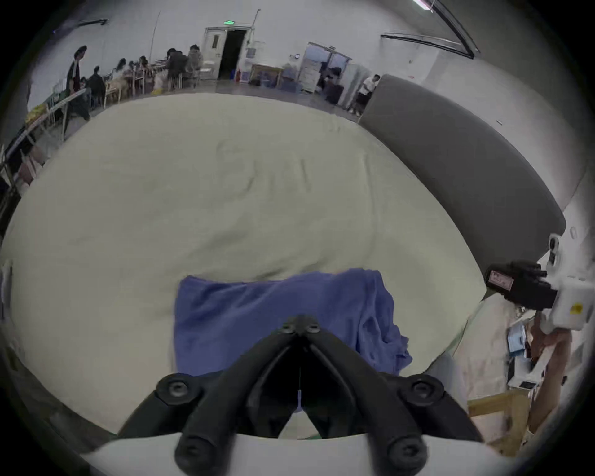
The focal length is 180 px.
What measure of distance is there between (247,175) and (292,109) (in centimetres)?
79.2

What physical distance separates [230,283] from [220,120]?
2.029ft

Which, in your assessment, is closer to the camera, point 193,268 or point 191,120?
point 193,268

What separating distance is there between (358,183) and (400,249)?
0.756 ft

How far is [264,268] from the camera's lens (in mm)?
244

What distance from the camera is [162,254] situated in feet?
0.667

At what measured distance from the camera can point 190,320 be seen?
167 mm

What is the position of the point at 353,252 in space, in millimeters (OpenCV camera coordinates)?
(102, 25, 315)

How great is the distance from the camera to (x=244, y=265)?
23.8 cm

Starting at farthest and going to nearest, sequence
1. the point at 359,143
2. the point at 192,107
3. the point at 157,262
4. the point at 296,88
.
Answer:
1. the point at 296,88
2. the point at 359,143
3. the point at 192,107
4. the point at 157,262

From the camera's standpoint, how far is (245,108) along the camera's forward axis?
0.672m

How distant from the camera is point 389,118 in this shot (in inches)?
35.60

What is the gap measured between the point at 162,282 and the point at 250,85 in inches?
249.06

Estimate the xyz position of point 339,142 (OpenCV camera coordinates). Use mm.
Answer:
(181, -419, 680)

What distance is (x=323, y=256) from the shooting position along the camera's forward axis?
28.9cm

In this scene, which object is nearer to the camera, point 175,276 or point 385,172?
point 175,276

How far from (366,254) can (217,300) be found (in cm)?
26.7

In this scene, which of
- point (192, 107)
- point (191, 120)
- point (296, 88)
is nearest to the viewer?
point (191, 120)

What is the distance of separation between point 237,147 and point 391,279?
48.6 centimetres

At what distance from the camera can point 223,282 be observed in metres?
0.213

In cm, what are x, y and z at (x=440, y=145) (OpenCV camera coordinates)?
(72.9, -47.7, 62.2)

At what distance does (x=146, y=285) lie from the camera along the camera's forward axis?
171 mm

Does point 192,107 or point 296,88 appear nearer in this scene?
point 192,107
